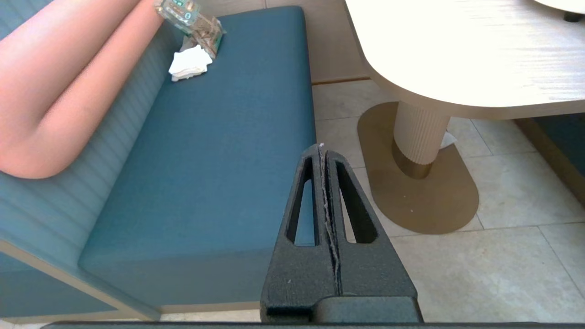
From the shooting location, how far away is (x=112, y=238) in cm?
63.9

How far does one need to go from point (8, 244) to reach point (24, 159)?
5.98 inches

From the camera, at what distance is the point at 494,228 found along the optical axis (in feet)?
3.349

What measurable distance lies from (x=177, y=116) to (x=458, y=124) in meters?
1.209

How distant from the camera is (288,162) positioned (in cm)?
71.3

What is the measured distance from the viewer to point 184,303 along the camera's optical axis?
836 millimetres

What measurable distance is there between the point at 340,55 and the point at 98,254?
1.391 meters

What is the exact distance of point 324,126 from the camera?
1460 mm

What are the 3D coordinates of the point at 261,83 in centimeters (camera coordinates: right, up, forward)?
(-10.1, 27.2, 94.8)

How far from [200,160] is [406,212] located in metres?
0.769

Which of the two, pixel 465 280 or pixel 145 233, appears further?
pixel 465 280

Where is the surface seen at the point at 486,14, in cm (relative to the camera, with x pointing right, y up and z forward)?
(32.4, 25.8, 48.7)

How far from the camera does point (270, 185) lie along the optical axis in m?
0.678

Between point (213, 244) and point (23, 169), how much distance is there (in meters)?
0.364

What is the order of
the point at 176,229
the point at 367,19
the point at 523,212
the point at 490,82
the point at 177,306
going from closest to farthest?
the point at 490,82, the point at 367,19, the point at 176,229, the point at 177,306, the point at 523,212

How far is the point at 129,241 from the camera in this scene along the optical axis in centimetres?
62.6

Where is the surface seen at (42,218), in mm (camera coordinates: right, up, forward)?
(-485, -97, 564)

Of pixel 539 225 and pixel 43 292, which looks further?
pixel 539 225

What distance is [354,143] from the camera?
53.42 inches

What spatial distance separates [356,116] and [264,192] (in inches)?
37.27

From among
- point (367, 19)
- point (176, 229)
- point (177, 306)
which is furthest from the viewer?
point (177, 306)

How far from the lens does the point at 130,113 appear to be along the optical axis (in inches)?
34.00

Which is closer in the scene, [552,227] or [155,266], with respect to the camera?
[155,266]
